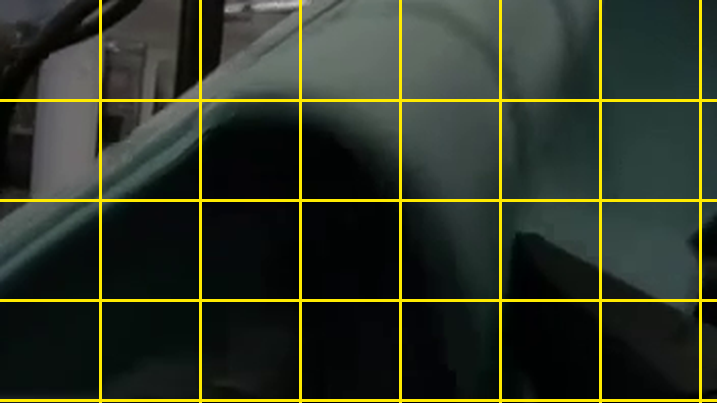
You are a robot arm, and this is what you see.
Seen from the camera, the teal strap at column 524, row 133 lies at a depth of 98 mm.
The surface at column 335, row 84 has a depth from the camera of 80 mm.
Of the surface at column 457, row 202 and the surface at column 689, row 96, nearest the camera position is the surface at column 457, row 202.
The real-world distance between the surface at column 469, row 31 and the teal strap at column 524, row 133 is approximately 17 mm.
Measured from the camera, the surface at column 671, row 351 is 67 mm away.
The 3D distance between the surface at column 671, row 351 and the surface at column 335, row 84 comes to 47 mm.
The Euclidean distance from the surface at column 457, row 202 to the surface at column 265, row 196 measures 25 mm.
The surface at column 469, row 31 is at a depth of 93 mm.
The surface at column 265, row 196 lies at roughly 88 mm from the camera.
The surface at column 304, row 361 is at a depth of 79 mm.
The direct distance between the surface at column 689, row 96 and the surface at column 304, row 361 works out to 112 mm.
